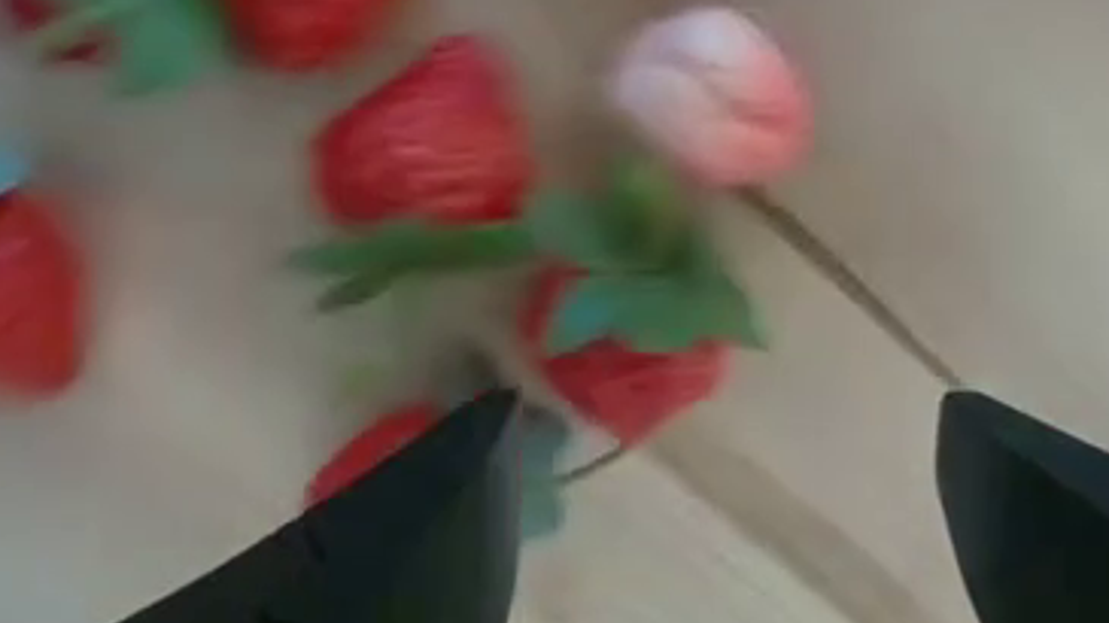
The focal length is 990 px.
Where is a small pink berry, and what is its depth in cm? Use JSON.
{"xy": [715, 92], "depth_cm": 13.9}
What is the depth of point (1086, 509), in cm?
7.8
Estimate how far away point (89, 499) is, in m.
0.174
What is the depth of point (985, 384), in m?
0.169
